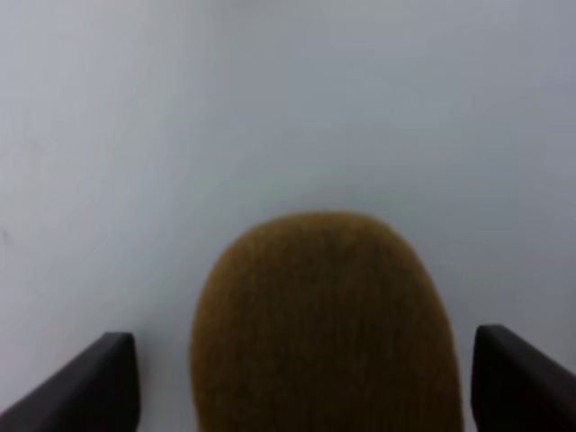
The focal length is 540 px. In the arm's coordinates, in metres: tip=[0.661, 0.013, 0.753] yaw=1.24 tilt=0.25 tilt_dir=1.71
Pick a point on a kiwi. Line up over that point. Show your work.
Kiwi: at (315, 307)
Going straight down, the gripper lands at: (308, 358)
Offset right in the picture ≈ -0.002 m
Offset up in the picture ≈ 0.018 m
Picture right, in the arm's axes = (cos(yaw), sin(yaw)) = (cos(1.24), sin(1.24)) = (0.325, 0.946)
Picture up, in the arm's axes = (-sin(yaw), cos(yaw)) = (-0.946, 0.325)
Move = offset right × picture right + offset up × picture up = -0.002 × (0.325, 0.946) + 0.018 × (-0.946, 0.325) = (-0.018, 0.004) m
Target = tip + move = (0.661, 0.013) + (-0.018, 0.004) = (0.643, 0.017) m
Distance to move = √((-0.018)² + 0.004²) = 0.018 m
Lined up before moving (within 0.02 m)? 0.018 < 0.02, so yes
